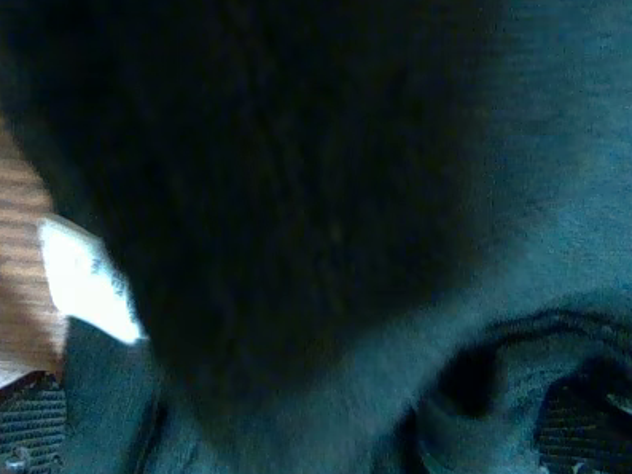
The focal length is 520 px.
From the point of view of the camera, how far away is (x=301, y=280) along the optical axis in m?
0.091

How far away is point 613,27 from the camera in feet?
0.255

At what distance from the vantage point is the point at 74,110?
7.4 centimetres

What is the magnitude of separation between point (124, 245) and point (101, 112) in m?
0.022

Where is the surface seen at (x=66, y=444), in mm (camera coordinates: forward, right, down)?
(99, -48, 40)

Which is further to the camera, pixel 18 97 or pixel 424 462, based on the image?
pixel 424 462

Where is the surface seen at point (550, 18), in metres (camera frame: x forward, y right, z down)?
(0.076, 0.035, -0.033)

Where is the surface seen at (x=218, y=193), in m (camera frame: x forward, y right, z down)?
(0.082, -0.016, -0.007)

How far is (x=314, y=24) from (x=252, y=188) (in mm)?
27

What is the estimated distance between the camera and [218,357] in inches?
3.78

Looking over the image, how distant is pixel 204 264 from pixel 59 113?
3.2 centimetres

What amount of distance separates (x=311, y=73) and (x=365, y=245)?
0.101ft

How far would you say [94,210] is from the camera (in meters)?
0.081

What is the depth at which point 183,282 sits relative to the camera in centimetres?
8.8

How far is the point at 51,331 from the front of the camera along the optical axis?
0.092m

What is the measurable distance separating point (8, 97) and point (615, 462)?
10.1cm

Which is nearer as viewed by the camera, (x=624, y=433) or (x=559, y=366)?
(x=624, y=433)

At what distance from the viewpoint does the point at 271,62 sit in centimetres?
7.4

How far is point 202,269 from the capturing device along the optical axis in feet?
0.288

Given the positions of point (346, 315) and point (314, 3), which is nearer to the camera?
point (314, 3)

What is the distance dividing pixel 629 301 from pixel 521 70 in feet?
0.179
